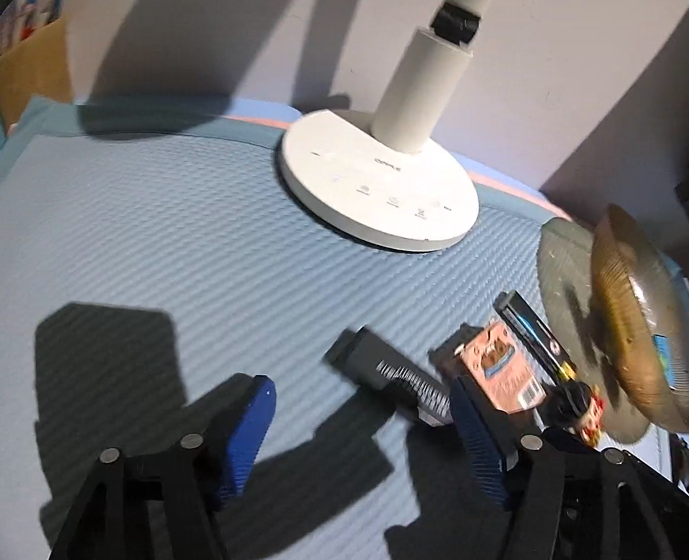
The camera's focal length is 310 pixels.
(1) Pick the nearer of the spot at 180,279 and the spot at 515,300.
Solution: the spot at 180,279
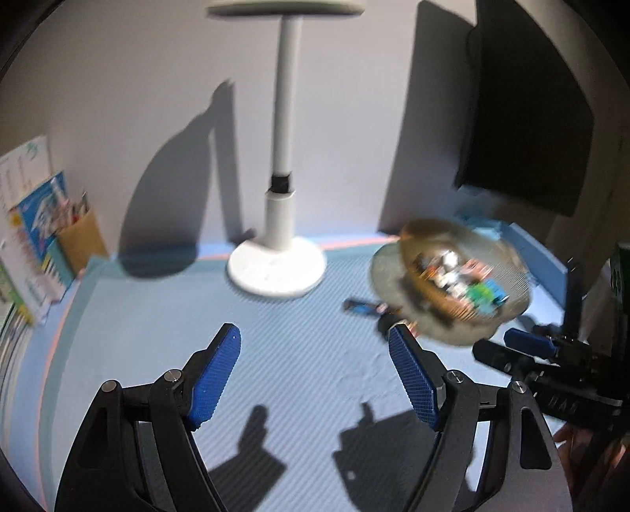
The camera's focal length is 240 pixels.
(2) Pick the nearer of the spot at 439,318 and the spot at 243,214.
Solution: the spot at 439,318
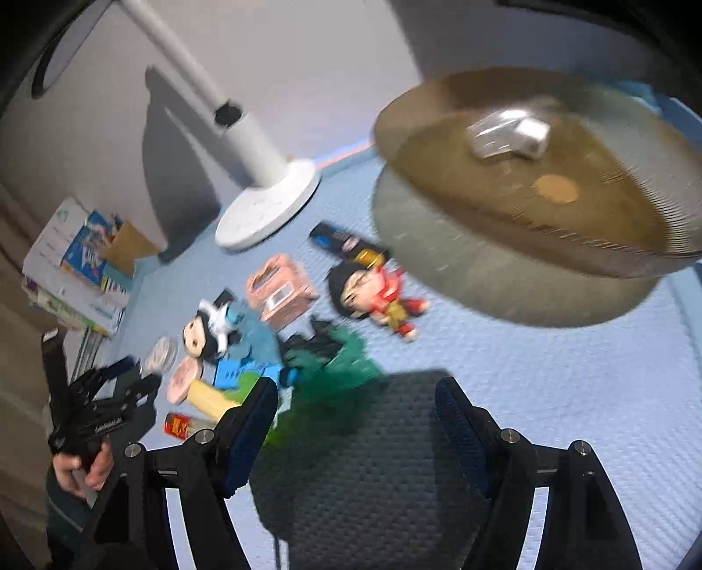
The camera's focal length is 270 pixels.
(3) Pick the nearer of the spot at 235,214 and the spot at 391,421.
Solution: the spot at 391,421
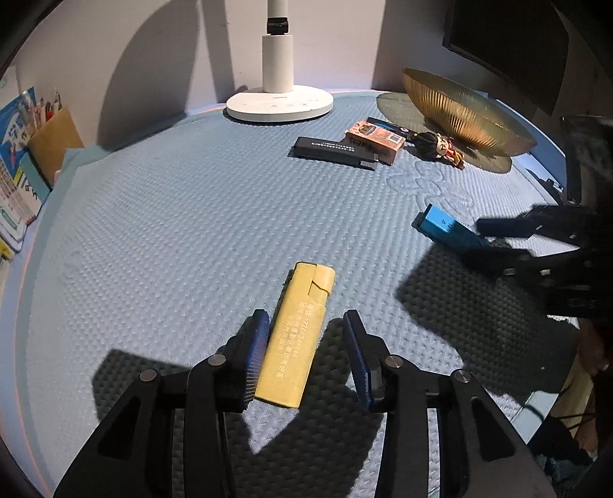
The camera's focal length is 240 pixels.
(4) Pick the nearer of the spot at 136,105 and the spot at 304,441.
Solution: the spot at 304,441
